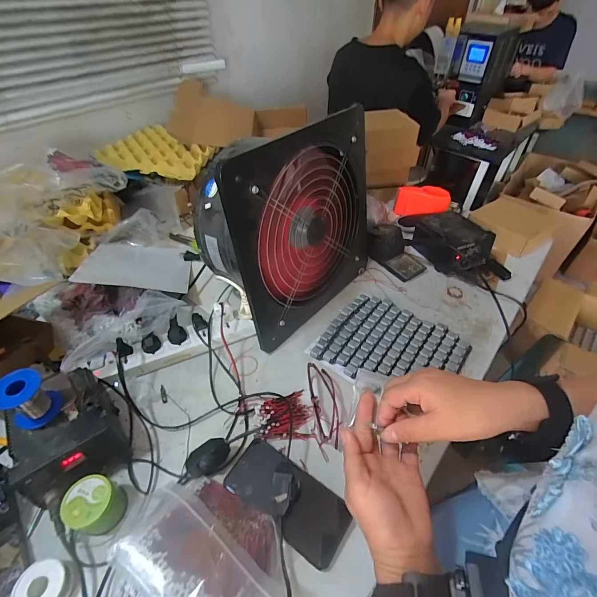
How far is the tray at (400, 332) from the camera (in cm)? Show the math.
Edges: (334, 318), (459, 372)
Real span ~ 25.4 cm
Apparent span = sqrt((459 - 334)**2 + (372 - 318)**2) = 136 px
Focal length ~ 340 px
Depth = focal length * real span / apparent span = 340 * 25.4 / 136 = 63.5 cm
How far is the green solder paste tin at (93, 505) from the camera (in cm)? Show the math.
Edges: (59, 505), (127, 505)
Real span ~ 8.6 cm
Apparent span = 127 - 59 = 68 px
Depth = focal length * real span / apparent span = 340 * 8.6 / 68 = 43.0 cm
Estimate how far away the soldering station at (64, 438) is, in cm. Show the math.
Edges: (8, 473), (118, 411)
Real span ~ 17.7 cm
Apparent span = sqrt((118 - 8)**2 + (473 - 411)**2) = 126 px
Depth = focal length * real span / apparent span = 340 * 17.7 / 126 = 47.8 cm
